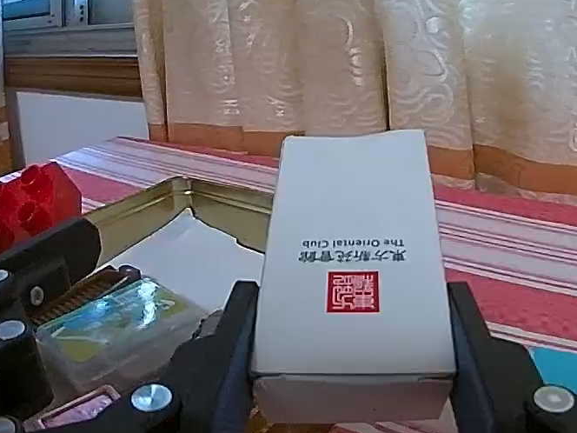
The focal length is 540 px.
What's the camera depth reading for the white box (inches)? Leave out the unit.
4.1
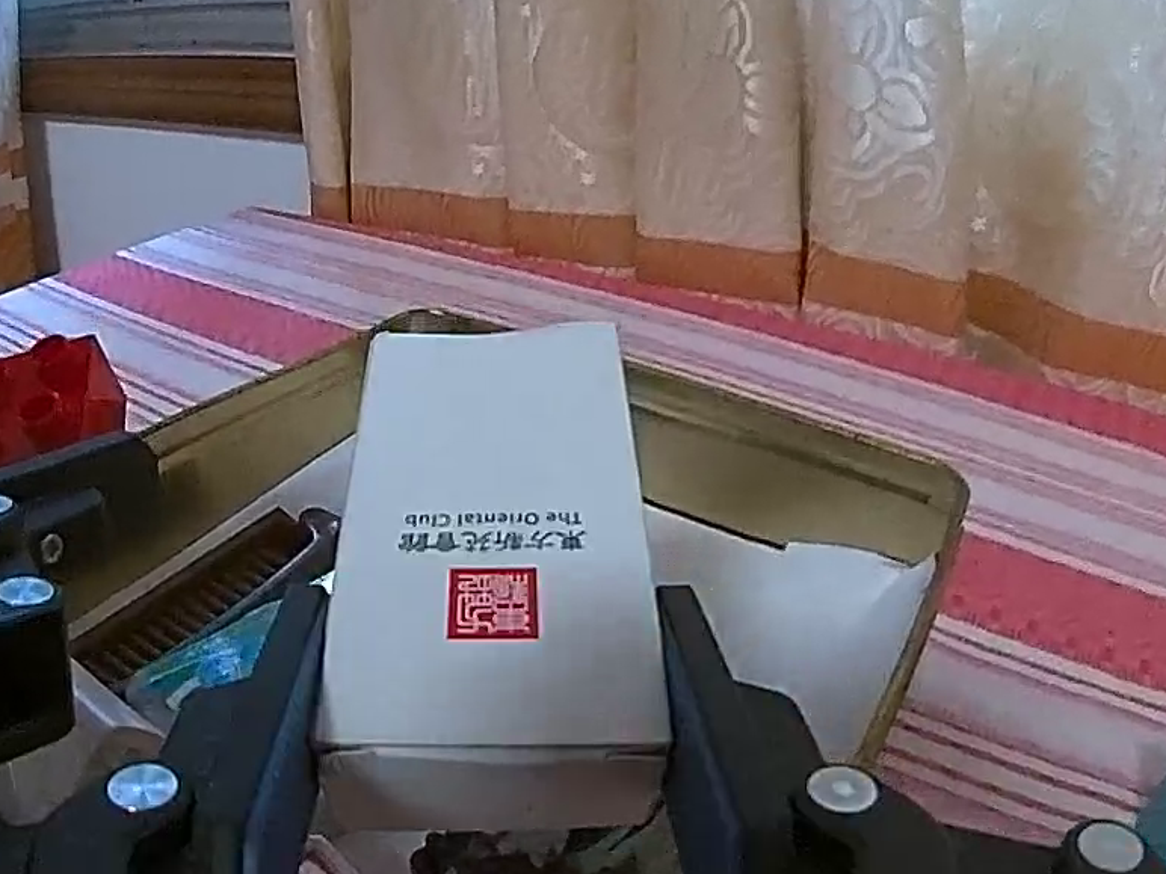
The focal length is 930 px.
What's the camera depth reading for the white box (inches)? Leave out the unit.
4.1
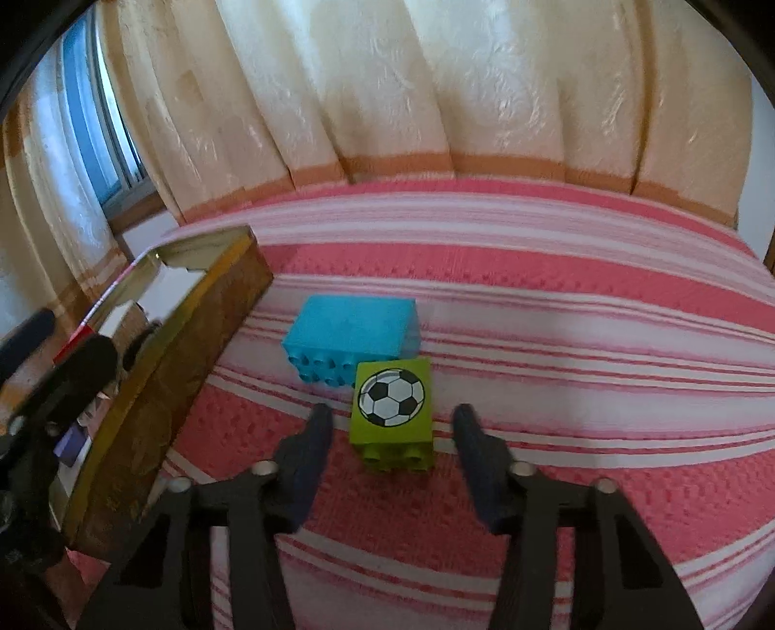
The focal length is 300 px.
What's the camera depth reading for the blue block located at (334, 333) (inches)? Leave out the unit.
5.7
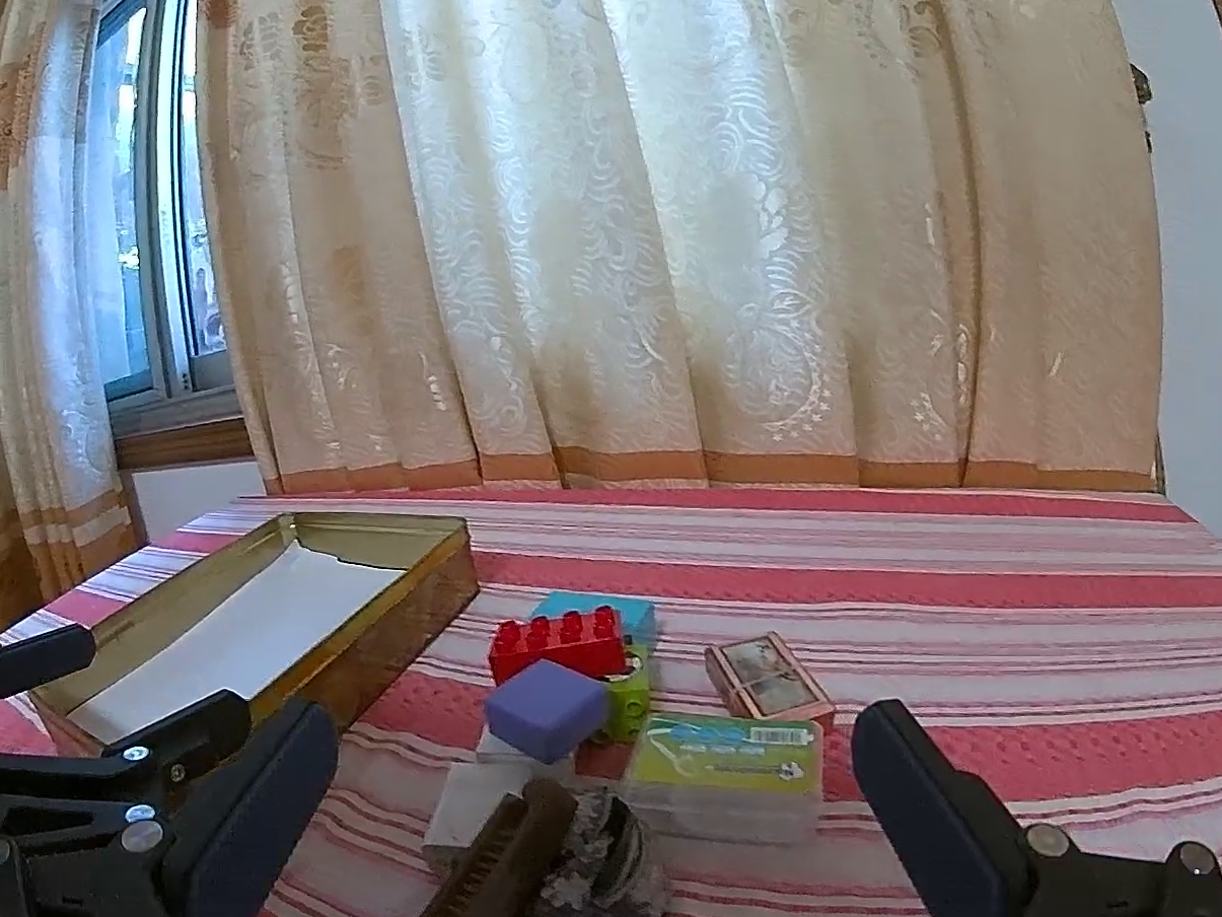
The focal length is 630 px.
What's the camera depth reading for the green packet (inches)? Leave out the unit.
9.2
